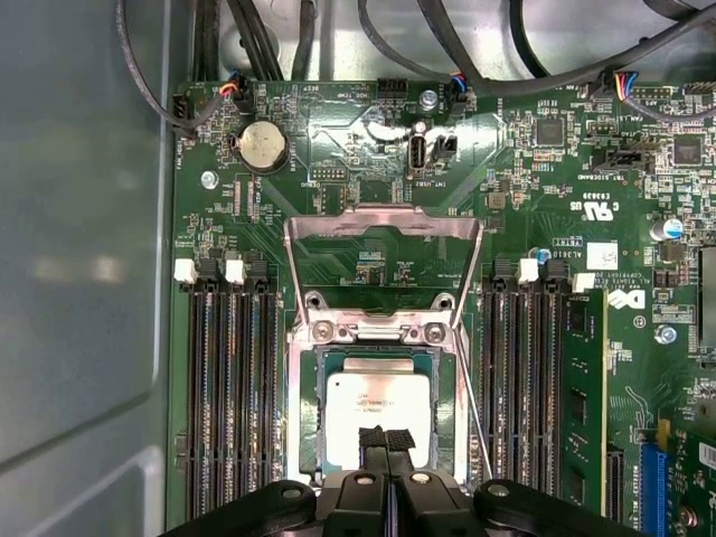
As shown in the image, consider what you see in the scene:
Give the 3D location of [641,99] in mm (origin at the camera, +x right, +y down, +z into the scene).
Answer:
(122, -75, 188)

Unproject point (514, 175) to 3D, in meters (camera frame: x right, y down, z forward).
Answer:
(0.067, -0.043, 0.189)

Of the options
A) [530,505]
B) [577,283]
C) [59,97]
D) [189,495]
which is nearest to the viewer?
[530,505]

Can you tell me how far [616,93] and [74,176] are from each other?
0.196 metres

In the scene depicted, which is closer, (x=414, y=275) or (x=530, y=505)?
(x=530, y=505)

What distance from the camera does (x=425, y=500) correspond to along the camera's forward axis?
3.91 inches

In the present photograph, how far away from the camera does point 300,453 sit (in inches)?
7.37

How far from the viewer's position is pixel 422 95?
19.0 cm

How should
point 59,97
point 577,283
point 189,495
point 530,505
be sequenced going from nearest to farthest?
point 530,505
point 59,97
point 577,283
point 189,495

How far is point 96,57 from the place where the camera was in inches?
5.62

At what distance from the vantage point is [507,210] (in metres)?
0.188

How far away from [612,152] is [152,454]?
226 mm

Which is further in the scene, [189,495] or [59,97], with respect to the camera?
[189,495]

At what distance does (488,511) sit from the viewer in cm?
10.0

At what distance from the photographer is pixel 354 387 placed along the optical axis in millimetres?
180

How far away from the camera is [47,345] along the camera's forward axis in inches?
4.86

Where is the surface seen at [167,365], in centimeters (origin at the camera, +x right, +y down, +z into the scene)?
(-8.2, 3.9, 18.9)

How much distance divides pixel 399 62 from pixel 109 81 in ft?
0.327

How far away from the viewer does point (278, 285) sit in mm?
190

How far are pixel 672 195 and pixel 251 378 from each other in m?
0.196

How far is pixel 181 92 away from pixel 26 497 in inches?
6.27

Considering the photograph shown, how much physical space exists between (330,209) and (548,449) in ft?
0.447
